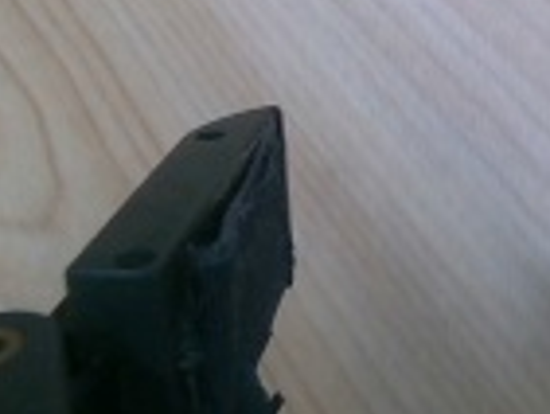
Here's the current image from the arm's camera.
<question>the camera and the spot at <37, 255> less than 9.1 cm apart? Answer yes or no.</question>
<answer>no</answer>
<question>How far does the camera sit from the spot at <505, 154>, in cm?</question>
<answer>Around 13.4 cm.</answer>
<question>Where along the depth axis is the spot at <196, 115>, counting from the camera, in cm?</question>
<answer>13.7 cm or so.</answer>
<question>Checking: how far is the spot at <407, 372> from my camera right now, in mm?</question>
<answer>Somewhere near 126 mm.</answer>
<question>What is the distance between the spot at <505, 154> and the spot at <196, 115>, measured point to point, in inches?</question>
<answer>approx 1.9 in</answer>
